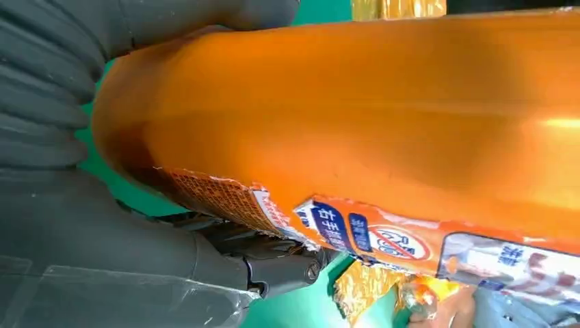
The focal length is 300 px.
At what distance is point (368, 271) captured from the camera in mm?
424

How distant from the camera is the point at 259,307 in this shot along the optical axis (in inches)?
12.90

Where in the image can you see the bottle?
(376, 123)

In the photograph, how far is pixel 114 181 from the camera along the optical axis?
20.2 cm
